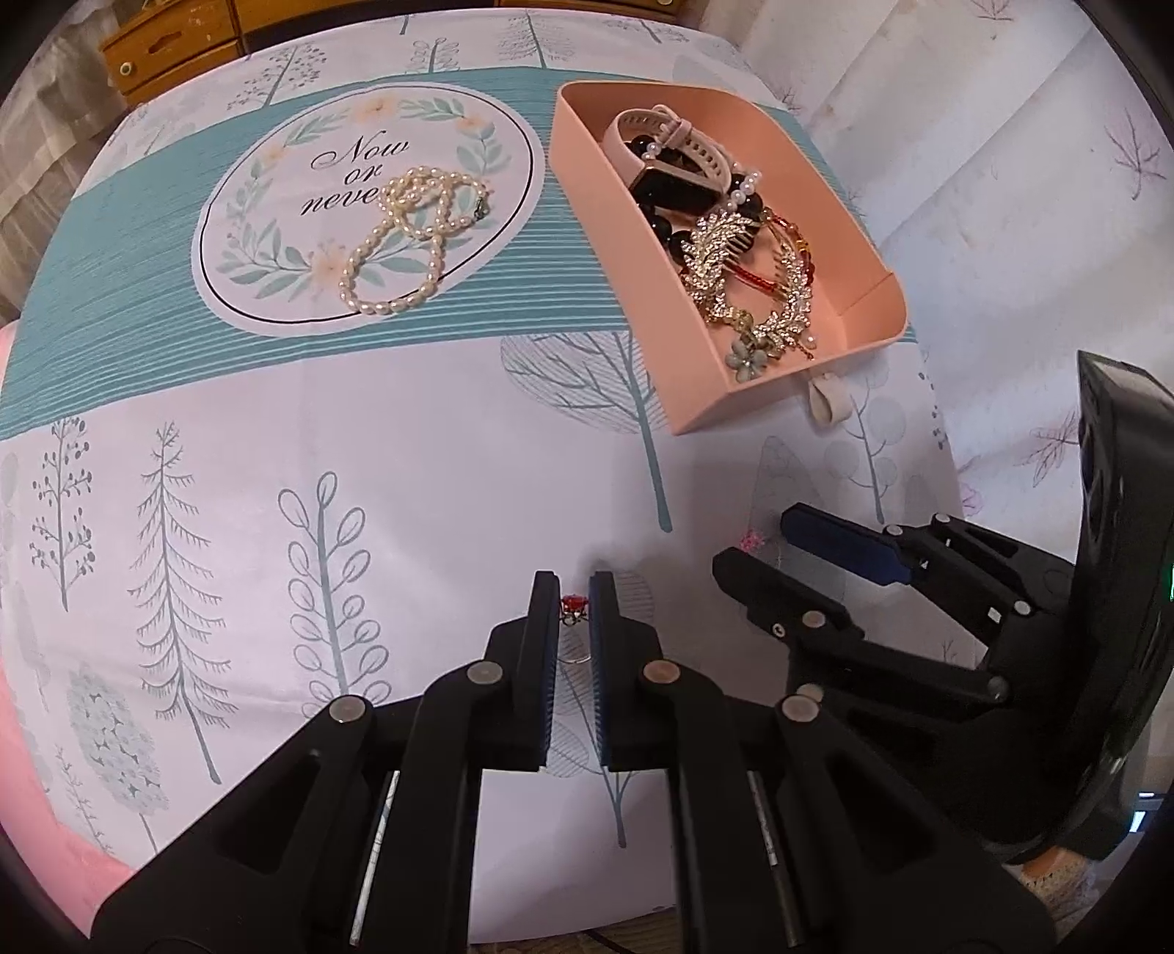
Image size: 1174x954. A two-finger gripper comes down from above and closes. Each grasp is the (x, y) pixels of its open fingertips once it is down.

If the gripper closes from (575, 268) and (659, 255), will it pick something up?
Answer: Yes

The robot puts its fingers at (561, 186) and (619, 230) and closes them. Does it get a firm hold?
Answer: No

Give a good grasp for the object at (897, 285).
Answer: [[823, 339], [852, 402]]

